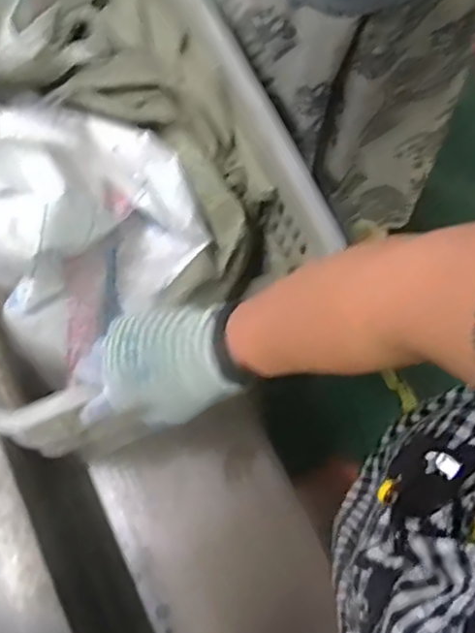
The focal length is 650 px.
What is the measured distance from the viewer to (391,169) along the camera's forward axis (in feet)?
4.61

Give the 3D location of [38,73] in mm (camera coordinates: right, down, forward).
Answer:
(-235, -284, 765)

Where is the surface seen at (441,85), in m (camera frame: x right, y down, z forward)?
(0.348, -0.394, 1.167)

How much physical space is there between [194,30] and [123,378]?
1.348 feet

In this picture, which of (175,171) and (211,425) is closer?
(175,171)

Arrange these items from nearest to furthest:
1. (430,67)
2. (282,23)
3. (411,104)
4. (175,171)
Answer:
(175,171) → (282,23) → (430,67) → (411,104)

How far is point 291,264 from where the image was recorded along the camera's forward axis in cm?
70.1

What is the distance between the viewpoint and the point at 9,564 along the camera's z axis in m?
0.59

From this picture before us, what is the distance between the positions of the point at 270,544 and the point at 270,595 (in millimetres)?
61

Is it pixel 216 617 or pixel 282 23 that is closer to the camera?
pixel 216 617

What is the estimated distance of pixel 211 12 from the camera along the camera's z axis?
28.16 inches

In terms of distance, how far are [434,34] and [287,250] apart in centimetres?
51.0

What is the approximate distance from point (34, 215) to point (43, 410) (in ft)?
0.55

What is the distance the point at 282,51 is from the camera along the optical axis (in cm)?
98.1

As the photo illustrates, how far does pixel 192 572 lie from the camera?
30.86 inches

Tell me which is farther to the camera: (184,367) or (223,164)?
(223,164)

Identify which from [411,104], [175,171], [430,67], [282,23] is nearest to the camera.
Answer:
[175,171]

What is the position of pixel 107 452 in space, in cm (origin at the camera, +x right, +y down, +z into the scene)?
(-16.8, 17.5, 81.0)

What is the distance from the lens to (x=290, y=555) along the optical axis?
79.7 centimetres

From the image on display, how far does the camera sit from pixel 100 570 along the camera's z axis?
2.546 ft

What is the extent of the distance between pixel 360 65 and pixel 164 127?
50.4 cm

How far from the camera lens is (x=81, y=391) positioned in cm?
54.8

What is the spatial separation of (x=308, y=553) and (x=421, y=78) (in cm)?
77.4
